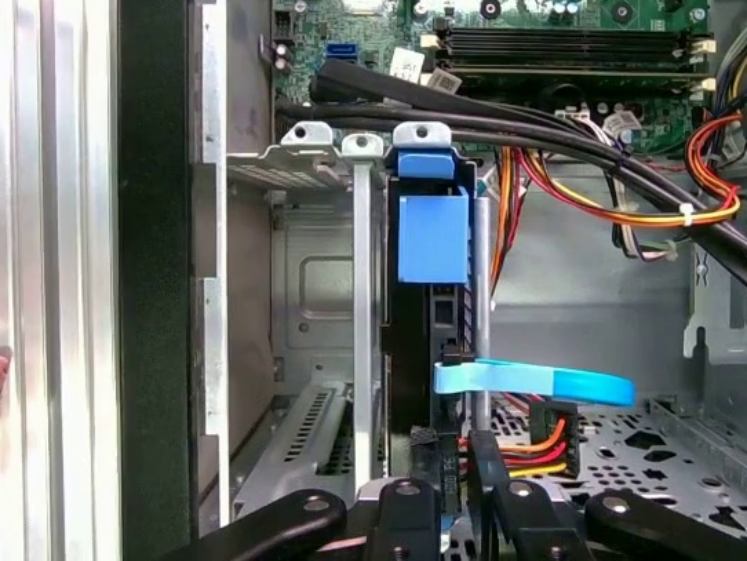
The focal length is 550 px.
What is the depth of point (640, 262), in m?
0.325
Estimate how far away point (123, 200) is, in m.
0.143
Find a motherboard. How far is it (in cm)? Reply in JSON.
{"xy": [564, 6], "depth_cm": 29.9}
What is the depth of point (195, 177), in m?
0.147
